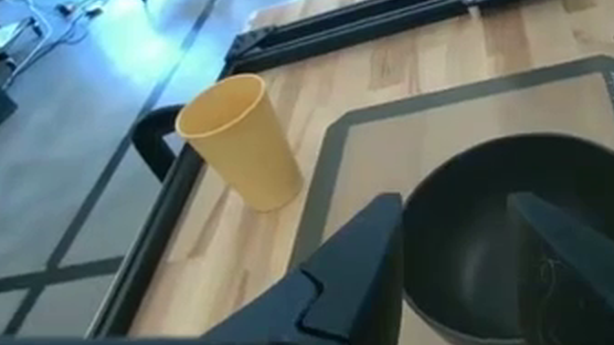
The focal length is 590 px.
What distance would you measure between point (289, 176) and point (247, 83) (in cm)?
9.2

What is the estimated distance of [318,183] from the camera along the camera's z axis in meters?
0.56

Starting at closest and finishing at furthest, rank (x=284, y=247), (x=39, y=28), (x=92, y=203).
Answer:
(x=284, y=247) < (x=92, y=203) < (x=39, y=28)

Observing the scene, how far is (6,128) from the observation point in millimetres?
3445

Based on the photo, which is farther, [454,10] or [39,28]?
[39,28]

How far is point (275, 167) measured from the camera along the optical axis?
533 mm

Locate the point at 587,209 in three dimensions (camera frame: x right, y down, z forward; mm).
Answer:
(176, 24, 354)

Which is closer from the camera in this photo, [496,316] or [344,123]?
[496,316]

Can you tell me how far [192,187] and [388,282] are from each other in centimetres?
57.9

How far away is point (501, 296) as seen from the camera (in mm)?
372

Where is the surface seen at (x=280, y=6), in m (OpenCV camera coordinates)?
(-0.038, -0.247, 0.878)

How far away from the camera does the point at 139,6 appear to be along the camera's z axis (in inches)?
162.35

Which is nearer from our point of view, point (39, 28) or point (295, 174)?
point (295, 174)

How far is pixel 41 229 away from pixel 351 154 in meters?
2.19

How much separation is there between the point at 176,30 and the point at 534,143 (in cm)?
333.7

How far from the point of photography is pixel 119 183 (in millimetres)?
2484

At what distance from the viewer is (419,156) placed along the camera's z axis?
524 mm

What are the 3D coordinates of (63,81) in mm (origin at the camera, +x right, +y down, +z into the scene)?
(-1378, -534, 3621)

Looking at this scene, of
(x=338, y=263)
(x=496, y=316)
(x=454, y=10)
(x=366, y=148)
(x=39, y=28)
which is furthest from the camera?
(x=39, y=28)

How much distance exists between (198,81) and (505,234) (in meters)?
2.61

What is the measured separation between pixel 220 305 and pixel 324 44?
0.36 m

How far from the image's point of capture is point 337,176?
553 mm

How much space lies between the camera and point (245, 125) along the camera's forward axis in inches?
19.49
